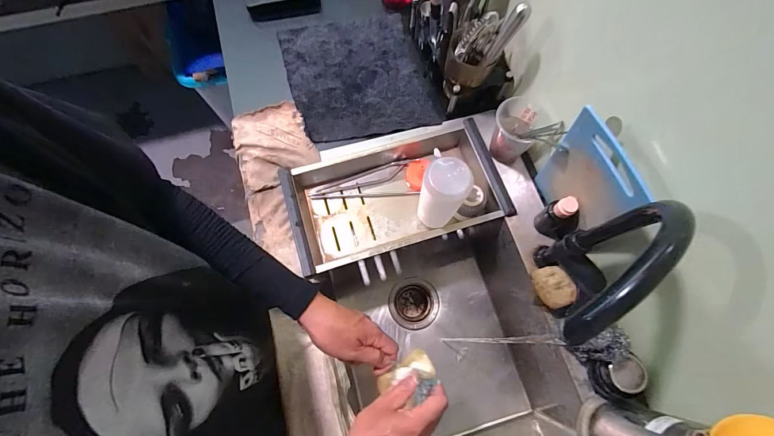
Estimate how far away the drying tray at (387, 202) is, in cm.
62.4
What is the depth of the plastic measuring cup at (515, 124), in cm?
59.8
